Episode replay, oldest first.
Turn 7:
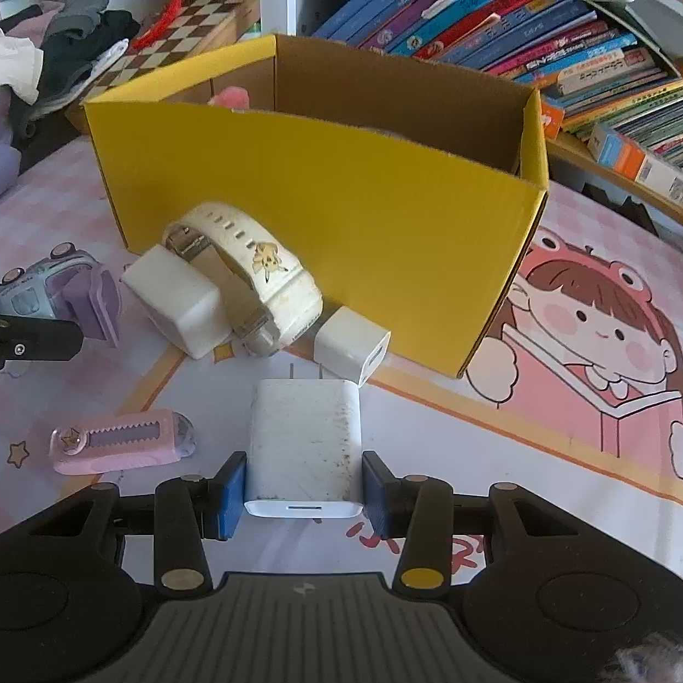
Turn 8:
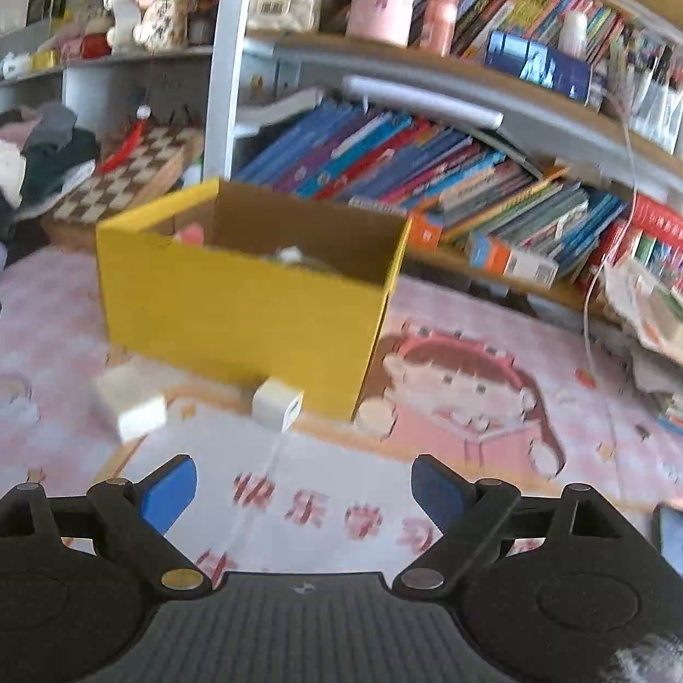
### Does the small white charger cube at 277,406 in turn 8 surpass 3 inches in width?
no

